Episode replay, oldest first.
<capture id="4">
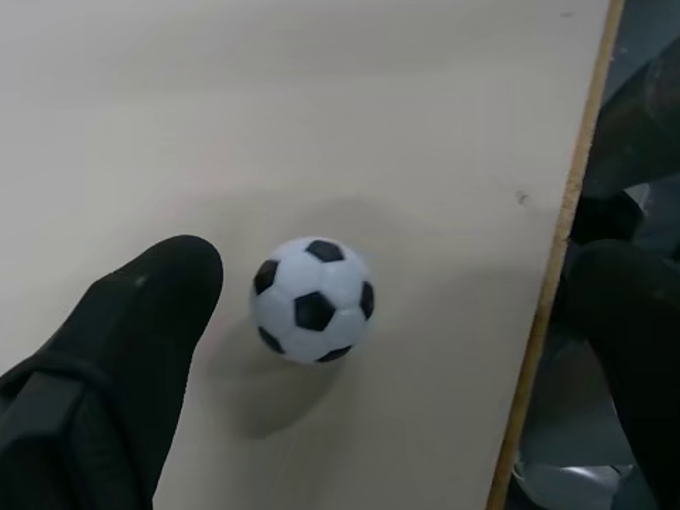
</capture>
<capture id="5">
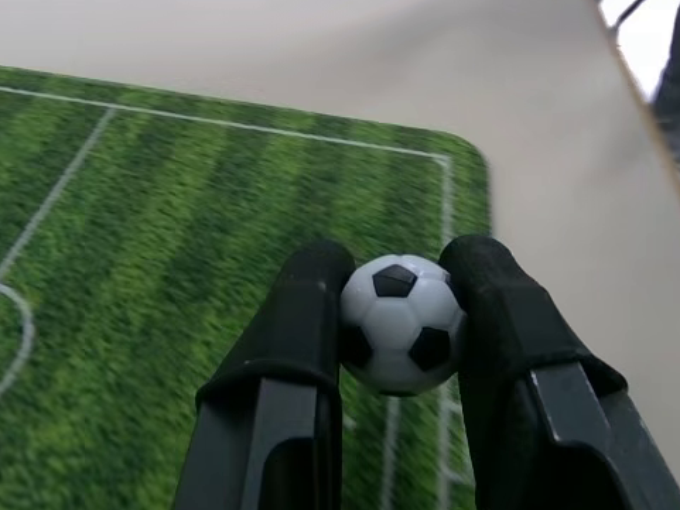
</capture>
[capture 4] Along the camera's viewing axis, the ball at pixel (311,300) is 10.1 centimetres out.
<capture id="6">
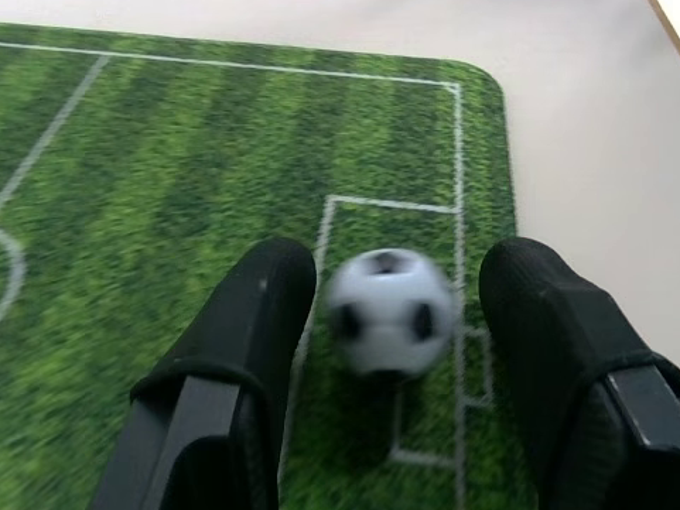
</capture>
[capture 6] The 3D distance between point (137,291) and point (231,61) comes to 9.1 centimetres.
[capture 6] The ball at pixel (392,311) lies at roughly 9.0 centimetres from the camera.
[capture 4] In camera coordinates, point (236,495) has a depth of 10.6 centimetres.
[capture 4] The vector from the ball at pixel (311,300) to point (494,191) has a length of 6.1 centimetres.
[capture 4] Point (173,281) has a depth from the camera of 8.5 centimetres.
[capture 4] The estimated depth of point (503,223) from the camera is 13.2 centimetres.
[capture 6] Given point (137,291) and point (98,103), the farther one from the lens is point (98,103).
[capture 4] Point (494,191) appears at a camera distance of 13.7 centimetres.
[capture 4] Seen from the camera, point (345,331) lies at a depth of 10.3 centimetres.
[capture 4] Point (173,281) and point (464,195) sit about 7.8 centimetres from each other.
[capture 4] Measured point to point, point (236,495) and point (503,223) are 8.3 centimetres apart.
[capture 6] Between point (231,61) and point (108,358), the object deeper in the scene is point (231,61).
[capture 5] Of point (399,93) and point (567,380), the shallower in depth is point (567,380).
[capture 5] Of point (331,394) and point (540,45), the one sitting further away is point (540,45).
